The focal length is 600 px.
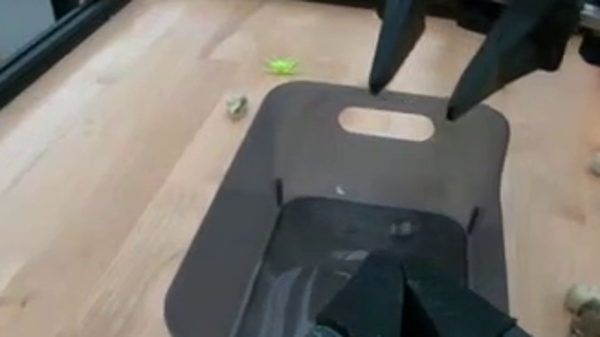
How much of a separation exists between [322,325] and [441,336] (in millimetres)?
15

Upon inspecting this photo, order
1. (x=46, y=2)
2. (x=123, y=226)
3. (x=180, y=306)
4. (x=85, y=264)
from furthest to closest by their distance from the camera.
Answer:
1. (x=46, y=2)
2. (x=123, y=226)
3. (x=85, y=264)
4. (x=180, y=306)

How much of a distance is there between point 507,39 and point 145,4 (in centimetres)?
47.8

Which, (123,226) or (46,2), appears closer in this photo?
(123,226)

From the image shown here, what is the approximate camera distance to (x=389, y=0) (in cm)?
29.8

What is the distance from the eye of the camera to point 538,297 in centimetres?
33.3

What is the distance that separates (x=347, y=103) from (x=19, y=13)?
115.90 inches

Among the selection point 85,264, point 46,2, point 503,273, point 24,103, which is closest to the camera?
point 503,273

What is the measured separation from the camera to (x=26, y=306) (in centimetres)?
32.7

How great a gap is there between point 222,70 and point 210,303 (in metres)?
0.312

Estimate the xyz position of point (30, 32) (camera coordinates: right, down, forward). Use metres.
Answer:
(-1.195, -0.606, 2.723)

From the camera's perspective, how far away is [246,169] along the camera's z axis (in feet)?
1.026

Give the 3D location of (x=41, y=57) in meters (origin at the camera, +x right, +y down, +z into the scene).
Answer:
(-0.224, -0.096, 0.532)

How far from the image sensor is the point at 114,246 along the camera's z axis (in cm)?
36.5

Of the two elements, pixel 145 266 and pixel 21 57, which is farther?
pixel 21 57

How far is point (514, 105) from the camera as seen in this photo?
50.1 cm

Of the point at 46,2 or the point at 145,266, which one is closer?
the point at 145,266

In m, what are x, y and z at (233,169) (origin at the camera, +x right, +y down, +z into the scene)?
(-0.032, 0.001, 0.292)

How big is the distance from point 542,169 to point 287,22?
314 mm

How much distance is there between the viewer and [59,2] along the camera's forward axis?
65.4 centimetres

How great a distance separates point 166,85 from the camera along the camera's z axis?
1.709ft

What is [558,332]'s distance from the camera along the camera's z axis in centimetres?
31.3

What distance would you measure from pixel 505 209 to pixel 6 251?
12.40 inches
